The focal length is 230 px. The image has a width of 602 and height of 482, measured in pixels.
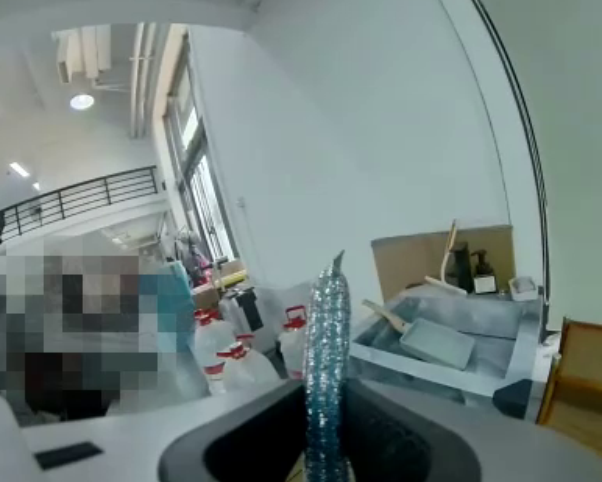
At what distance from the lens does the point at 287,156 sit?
1.486 m

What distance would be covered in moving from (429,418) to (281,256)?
181.7cm

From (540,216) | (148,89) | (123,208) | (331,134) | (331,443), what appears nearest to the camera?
(331,443)

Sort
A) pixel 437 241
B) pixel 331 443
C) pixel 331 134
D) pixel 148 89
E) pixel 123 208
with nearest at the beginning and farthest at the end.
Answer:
1. pixel 331 443
2. pixel 437 241
3. pixel 331 134
4. pixel 148 89
5. pixel 123 208

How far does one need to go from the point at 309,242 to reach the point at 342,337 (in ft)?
4.645

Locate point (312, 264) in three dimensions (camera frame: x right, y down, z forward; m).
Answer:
(0.076, 0.154, 1.545)

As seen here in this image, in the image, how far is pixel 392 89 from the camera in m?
0.837

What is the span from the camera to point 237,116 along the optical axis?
75.22 inches

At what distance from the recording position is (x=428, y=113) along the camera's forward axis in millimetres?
749

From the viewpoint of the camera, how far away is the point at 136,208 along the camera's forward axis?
18.736 feet

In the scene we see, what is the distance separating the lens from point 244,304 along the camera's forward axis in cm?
144.8

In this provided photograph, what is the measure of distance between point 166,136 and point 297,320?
617.5cm

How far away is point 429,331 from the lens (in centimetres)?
63.4

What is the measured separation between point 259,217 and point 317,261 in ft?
2.433

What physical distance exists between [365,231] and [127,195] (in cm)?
676.4

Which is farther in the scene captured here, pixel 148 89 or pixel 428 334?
pixel 148 89

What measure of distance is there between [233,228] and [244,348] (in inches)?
67.59

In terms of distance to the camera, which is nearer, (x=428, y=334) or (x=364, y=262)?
(x=428, y=334)

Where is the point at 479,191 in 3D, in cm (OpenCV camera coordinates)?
(59.8, -18.5, 66.6)

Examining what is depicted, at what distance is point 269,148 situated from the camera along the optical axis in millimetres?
1637

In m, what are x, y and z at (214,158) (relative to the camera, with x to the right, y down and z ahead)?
(-0.969, -0.928, 2.554)

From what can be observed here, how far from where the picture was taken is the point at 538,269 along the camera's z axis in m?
0.526

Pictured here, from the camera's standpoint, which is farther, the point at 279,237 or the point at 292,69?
the point at 279,237
